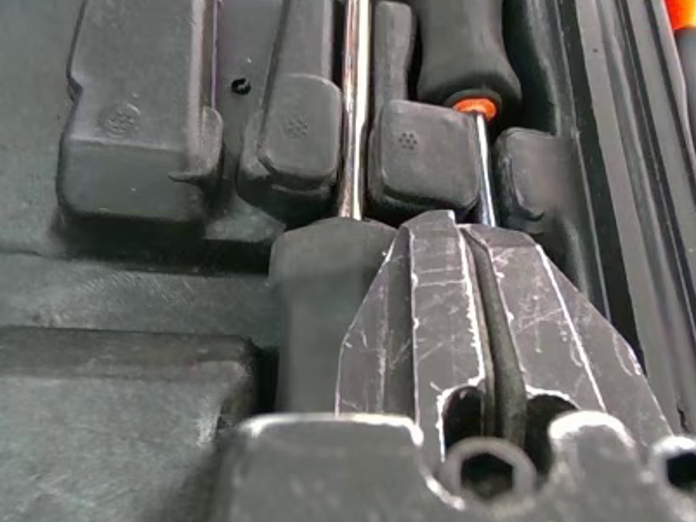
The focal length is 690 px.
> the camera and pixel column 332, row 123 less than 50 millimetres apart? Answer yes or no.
no
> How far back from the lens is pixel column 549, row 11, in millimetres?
About 132 millimetres.
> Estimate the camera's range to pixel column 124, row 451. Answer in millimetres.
87 millimetres.
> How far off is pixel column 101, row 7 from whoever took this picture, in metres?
The camera is 0.115 metres from pixel column 101, row 7.
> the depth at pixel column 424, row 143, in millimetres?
That's 114 millimetres.
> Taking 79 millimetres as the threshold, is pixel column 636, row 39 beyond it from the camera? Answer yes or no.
yes
